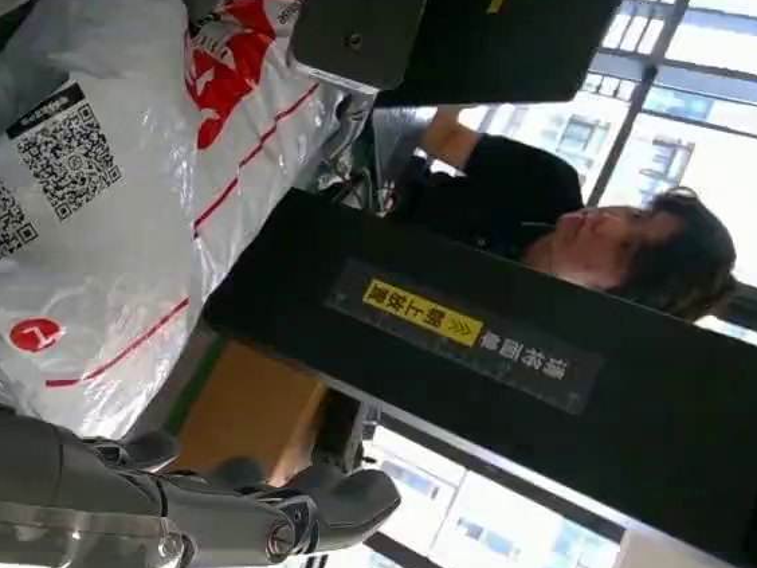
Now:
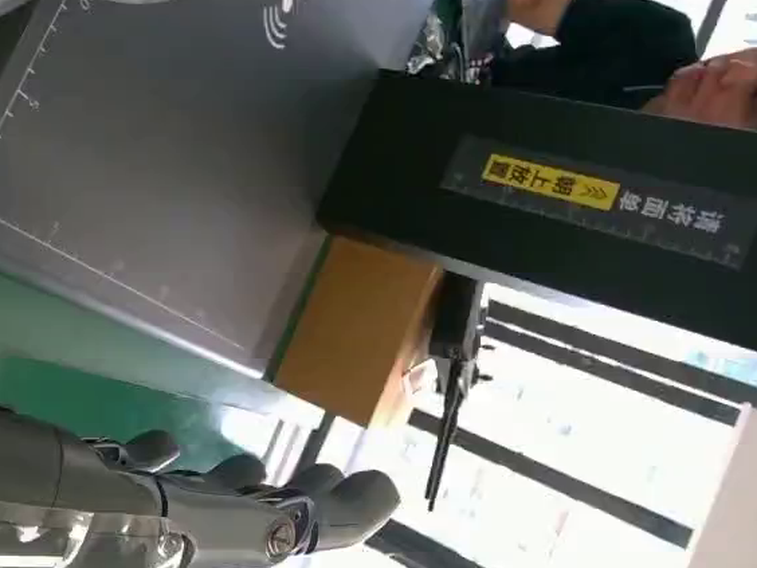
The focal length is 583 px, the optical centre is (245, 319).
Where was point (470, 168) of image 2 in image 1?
[352, 290]
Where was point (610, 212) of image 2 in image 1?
[472, 348]
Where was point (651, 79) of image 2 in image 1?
[544, 218]
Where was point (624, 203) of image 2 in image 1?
[485, 341]
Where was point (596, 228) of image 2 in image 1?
[460, 362]
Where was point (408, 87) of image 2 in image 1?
[306, 209]
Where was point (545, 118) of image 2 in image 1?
[423, 253]
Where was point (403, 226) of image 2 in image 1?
[285, 337]
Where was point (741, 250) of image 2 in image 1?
[581, 398]
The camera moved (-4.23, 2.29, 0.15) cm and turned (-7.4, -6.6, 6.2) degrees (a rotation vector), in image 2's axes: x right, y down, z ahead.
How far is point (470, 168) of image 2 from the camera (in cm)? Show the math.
In image 1: (352, 290)
Lens distortion: small
Corrected for the turn = (352, 290) rotated by (7.4, 6.6, -6.2) degrees = (417, 196)
Disparity in x = 417 − 470 = -53 px
Pixels from centre = 417 − 245 = 172 px
Depth = (focal length × move right − pixels from centre × move ahead) ÷ disparity = (583 × (-4.23) − 172 × 0.15) ÷ (-53) = (-2466.09 − 25.8) ÷ (-53) = -2491.89 ÷ (-53) = 47.0 cm
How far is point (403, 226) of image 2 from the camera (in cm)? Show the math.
In image 1: (285, 337)
Lens distortion: small
Corrected for the turn = (285, 337) rotated by (7.4, 6.6, -6.2) degrees = (351, 253)
Disparity in x = 351 − 403 = -52 px
Pixels from centre = 351 − 245 = 106 px
Depth = (focal length × move right − pixels from centre × move ahead) ÷ disparity = (583 × (-4.23) − 106 × 0.15) ÷ (-52) = (-2466.09 − 15.9) ÷ (-52) = -2481.99 ÷ (-52) = 47.7 cm
